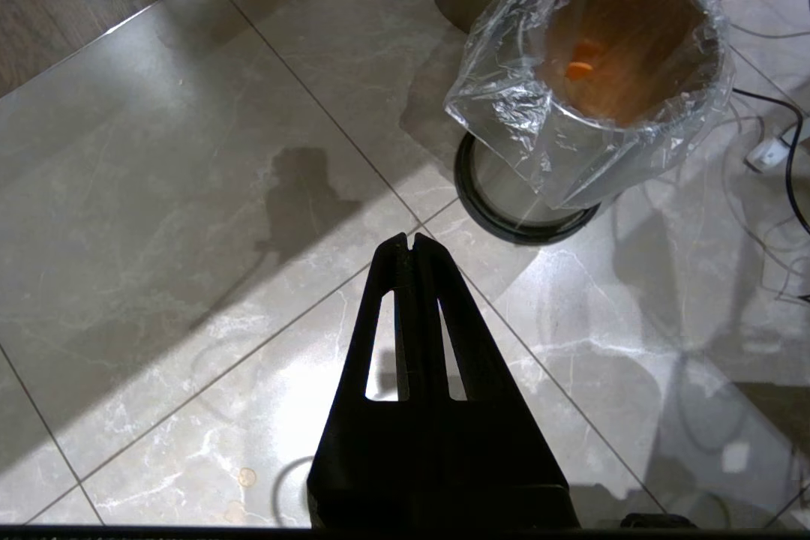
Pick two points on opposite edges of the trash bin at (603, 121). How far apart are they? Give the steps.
True size ~ 23.6 cm
Edges: (460, 121), (714, 121)
Size in pixels = 714 - 460 = 254 px
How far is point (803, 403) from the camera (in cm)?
67.3
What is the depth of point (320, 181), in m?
0.77
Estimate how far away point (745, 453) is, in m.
0.66
